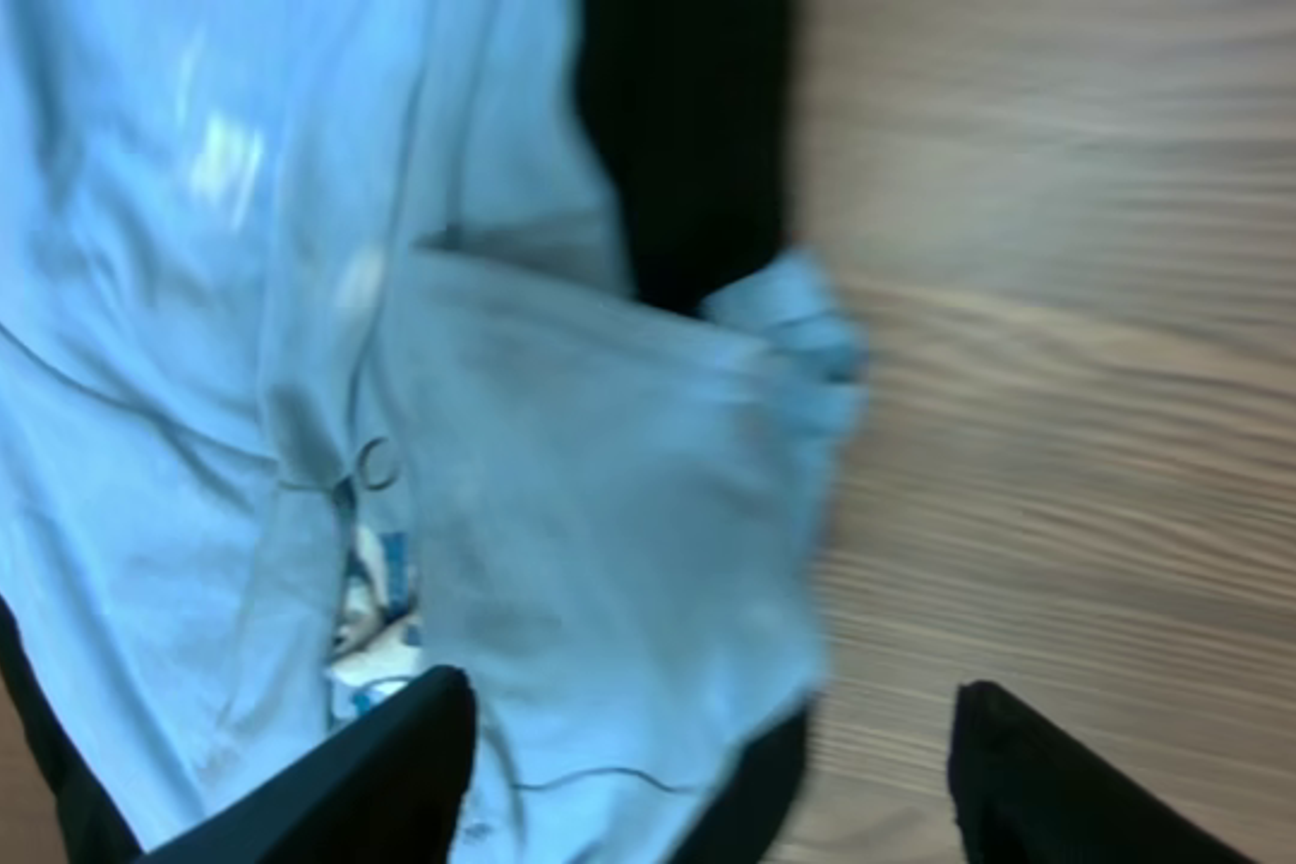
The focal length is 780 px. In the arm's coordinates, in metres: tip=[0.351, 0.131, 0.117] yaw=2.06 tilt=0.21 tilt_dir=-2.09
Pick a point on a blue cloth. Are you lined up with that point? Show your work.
Blue cloth: at (231, 356)
Spot straight below the gripper: (764, 441)
Error right in the picture ≈ -0.134 m
Error up in the picture ≈ 0.023 m
Picture right, in the arm's axes = (cos(yaw), sin(yaw)) = (cos(2.06), sin(2.06)) = (-0.470, 0.883)
Picture up, in the arm's axes = (-sin(yaw), cos(yaw)) = (-0.883, -0.470)
Move = error right × picture right + error up × picture up = -0.134 × (-0.470, 0.883) + 0.023 × (-0.883, -0.470) = (0.043, -0.129) m
New position = tip + move = (0.351, 0.131) + (0.043, -0.129) = (0.394, 0.002) m
Distance to move = √(0.043² + (-0.129)²) = 0.136 m
Lined up (within 0.02 m)? 0.136 ≥ 0.02, so no
